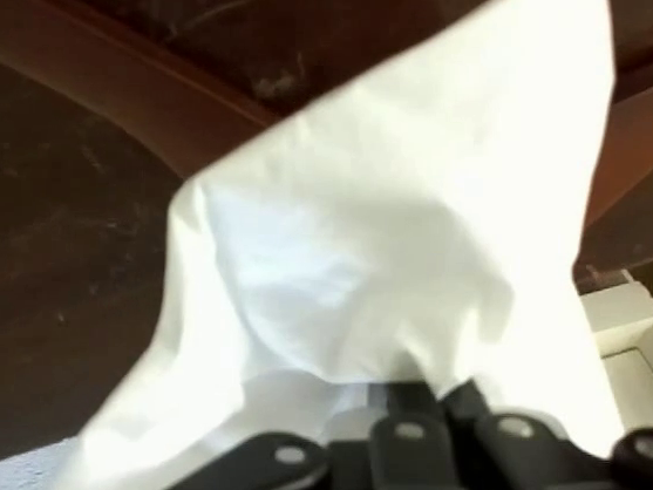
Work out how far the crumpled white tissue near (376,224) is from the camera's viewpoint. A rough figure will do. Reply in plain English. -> The camera is separated from the crumpled white tissue near (376,224) by 0.14 m.
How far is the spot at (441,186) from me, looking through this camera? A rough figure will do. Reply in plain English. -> The spot at (441,186) has a depth from the camera of 0.14 m.
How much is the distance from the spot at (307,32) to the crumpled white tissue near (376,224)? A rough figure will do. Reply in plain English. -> A string stretched from the spot at (307,32) to the crumpled white tissue near (376,224) would measure 0.08 m.
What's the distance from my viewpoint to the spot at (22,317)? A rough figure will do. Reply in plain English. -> The picture puts the spot at (22,317) at a depth of 0.23 m.
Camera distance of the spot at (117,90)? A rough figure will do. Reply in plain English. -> The z-distance from the camera to the spot at (117,90) is 0.20 m.
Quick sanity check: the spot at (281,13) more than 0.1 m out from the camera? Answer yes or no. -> yes
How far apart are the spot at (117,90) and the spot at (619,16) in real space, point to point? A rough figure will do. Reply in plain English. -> From the spot at (117,90) to the spot at (619,16) it is 0.12 m.
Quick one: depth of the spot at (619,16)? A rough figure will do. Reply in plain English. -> In camera coordinates, the spot at (619,16) has a depth of 0.21 m.
